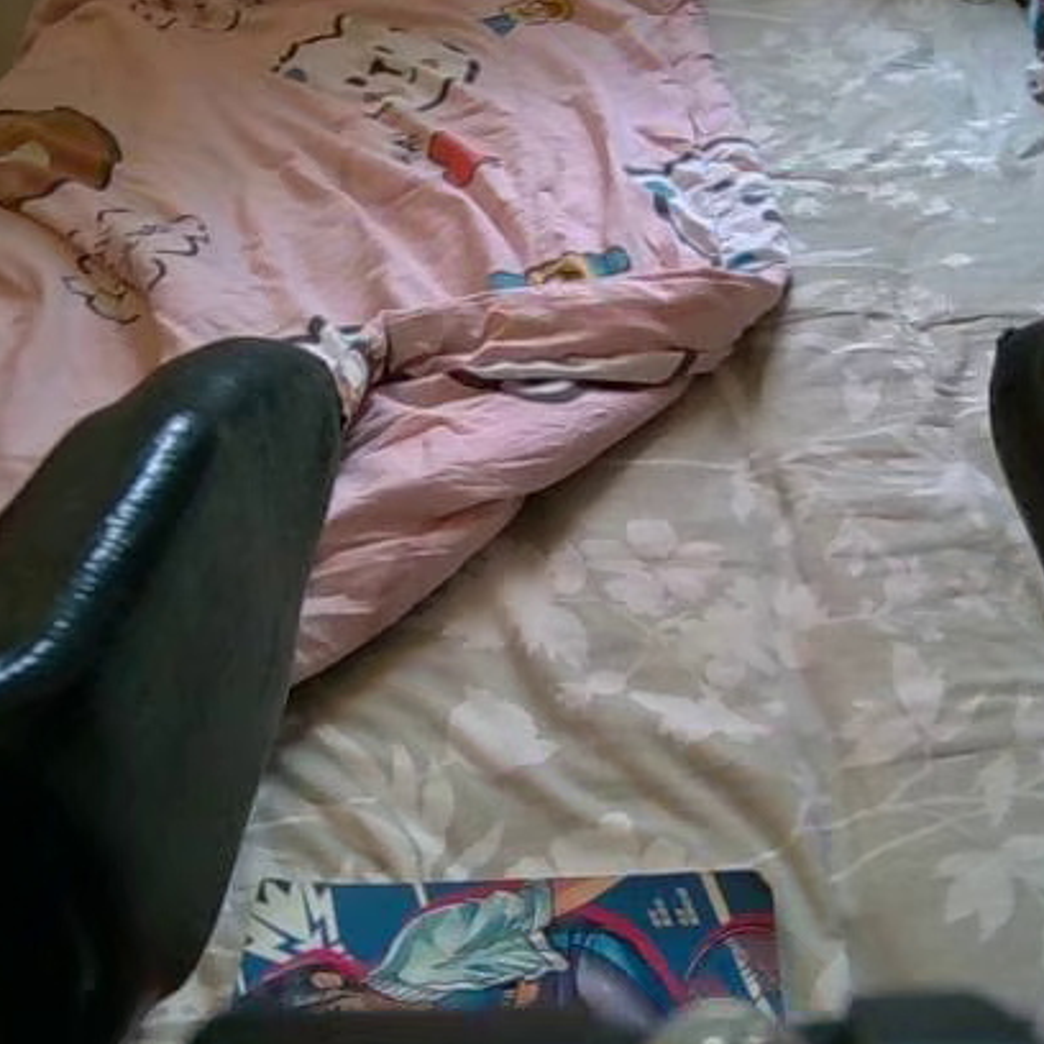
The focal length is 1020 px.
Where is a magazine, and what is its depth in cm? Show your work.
Pixel: (520, 940)
Endpoints: (240, 956), (778, 944)
Span in the image = √((778 - 240)² + (956 - 944)²) = 538 px
Real span ≈ 15.2 cm
Depth = focal length × real span / span in the image = 1020 × 15.2 / 538 = 28.8 cm
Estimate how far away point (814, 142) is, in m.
0.666
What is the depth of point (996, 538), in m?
0.426
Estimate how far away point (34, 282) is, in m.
0.490
